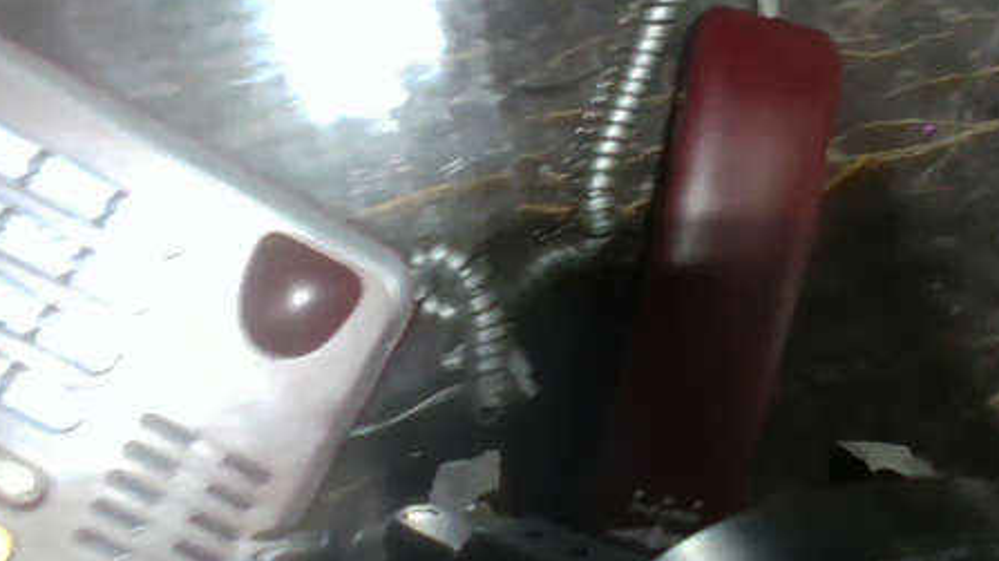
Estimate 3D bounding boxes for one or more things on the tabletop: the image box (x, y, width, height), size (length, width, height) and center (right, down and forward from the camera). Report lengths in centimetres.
1. red telephone handset: [588, 9, 252, 541], [16.5, 4.9, 3.4], [6.5, -0.1, 32.5] cm

